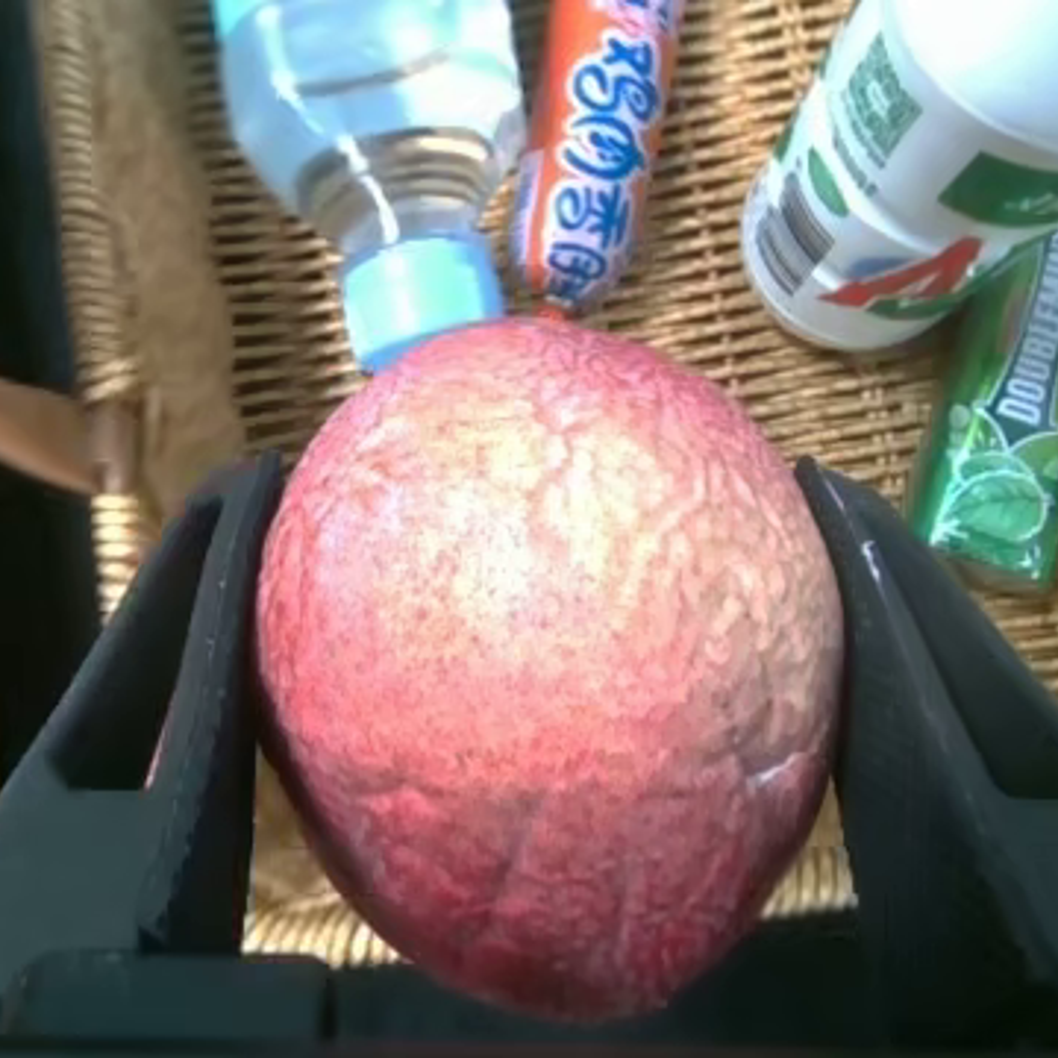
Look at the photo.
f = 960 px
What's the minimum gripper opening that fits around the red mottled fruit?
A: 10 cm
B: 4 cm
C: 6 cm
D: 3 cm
C: 6 cm
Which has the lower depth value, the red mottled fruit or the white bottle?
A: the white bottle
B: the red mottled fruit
B: the red mottled fruit
